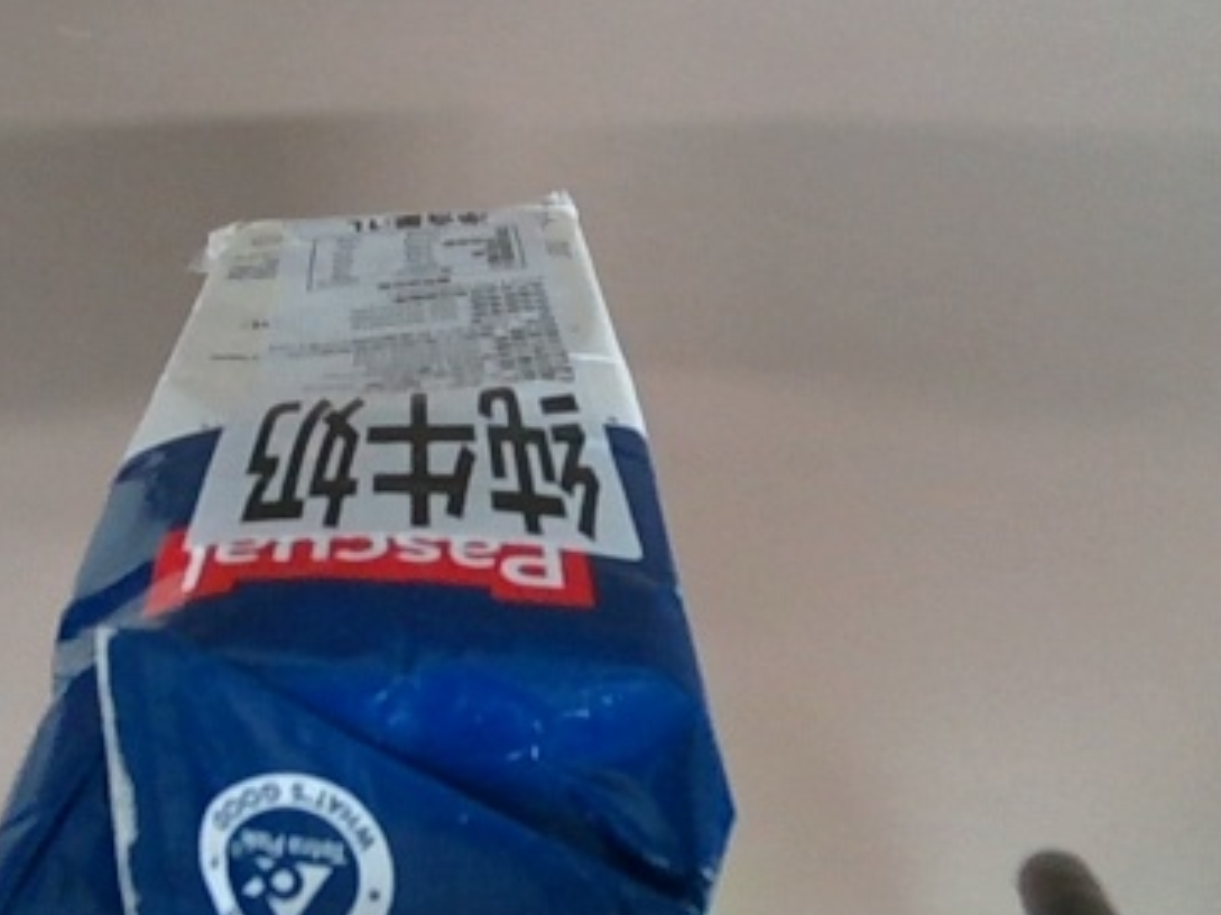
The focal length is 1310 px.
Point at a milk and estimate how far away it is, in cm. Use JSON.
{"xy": [401, 647], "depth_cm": 10.8}
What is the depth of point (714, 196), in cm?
39.0
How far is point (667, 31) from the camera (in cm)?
36.3
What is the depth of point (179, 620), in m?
0.111
